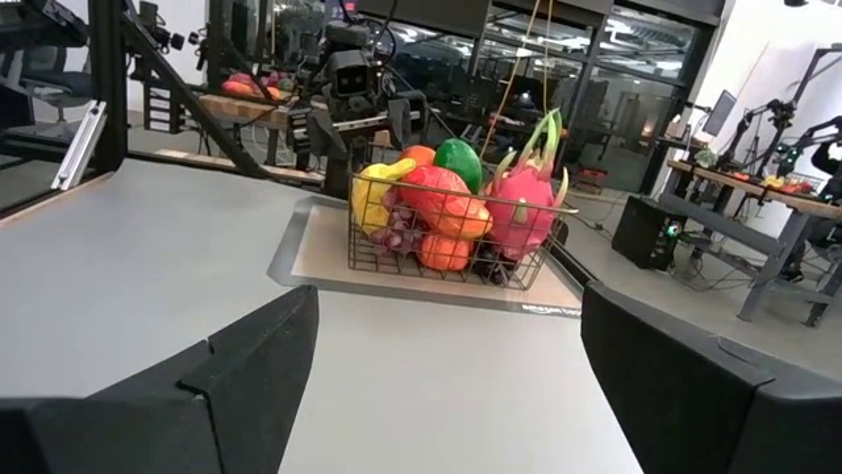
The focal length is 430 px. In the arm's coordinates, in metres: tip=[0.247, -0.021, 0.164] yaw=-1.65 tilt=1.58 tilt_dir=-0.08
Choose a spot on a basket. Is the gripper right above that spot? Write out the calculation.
Basket: pixel (447, 225)
Going straight down, the gripper lands: below the picture
Offset right in the picture: about 0.044 m
Offset up in the picture: about 0.370 m
Picture right, in the arm's axes = (cos(yaw), sin(yaw)) = (cos(-1.65), sin(-1.65)) = (-0.079, -0.997)
Picture up, in the arm's axes = (-sin(yaw), cos(yaw)) = (0.997, -0.079)
Move = offset right * picture right + offset up * picture up = 0.044 * (-0.079, -0.997) + 0.370 * (0.997, -0.079) = (0.365, -0.073) m
New position = tip + move = (0.247, -0.021) + (0.365, -0.073) = (0.612, -0.094) m
Length of the move = sqrt(0.365^2 + (-0.073)^2) = 0.372 m
Lined up (within 0.02 m)? 0.372 >= 0.02, so no
